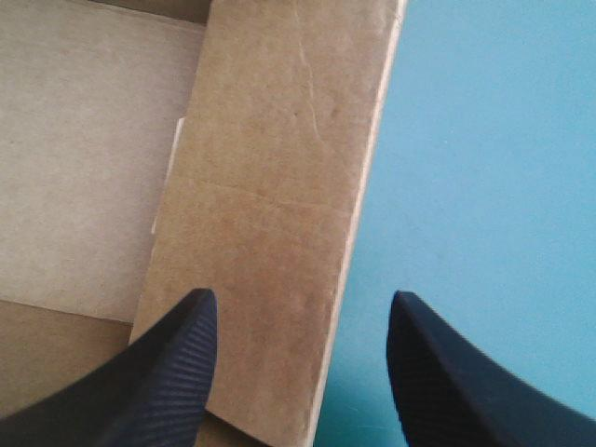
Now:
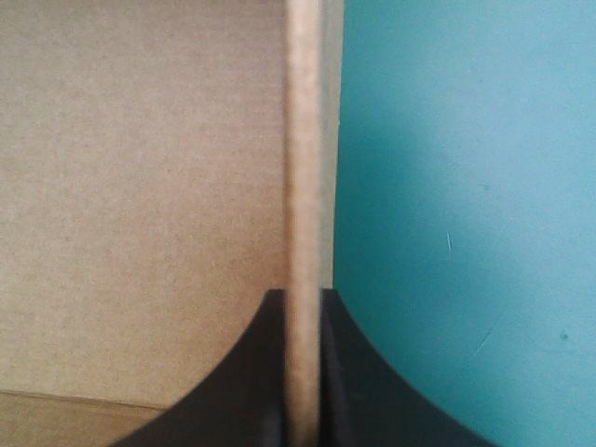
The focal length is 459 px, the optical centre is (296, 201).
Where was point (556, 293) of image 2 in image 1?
hidden
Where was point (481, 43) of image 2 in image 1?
[461, 120]
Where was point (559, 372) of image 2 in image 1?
hidden
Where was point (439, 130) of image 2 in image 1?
[409, 193]
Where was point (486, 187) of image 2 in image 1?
[441, 257]
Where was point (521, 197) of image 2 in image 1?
[468, 272]
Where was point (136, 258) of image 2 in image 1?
hidden
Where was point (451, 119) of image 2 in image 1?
[421, 185]
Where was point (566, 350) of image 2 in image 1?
hidden
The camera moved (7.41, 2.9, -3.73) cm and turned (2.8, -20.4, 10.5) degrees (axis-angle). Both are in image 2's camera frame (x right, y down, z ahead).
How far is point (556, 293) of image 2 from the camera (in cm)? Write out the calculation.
Same point in image 1: hidden, so can't triangulate
Depth: about 25.0 cm
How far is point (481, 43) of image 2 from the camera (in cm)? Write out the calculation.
Same point in image 1: (461, 120)
Lens distortion: small
Without the rotation = (461, 120) rotated by (-2.8, 20.4, -10.5) degrees = (658, 76)
Disparity in x = 658 - 481 = 177 px
Pixels from centre = 658 - 296 = 362 px
Depth = (focal length * move right - pixels from centre * move ahead) / disparity = (459 * 7.41 - 362 * (-3.73)) / 177 = (3401.19 - (-1350.26)) / 177 = 4751.45 / 177 = 26.8 cm
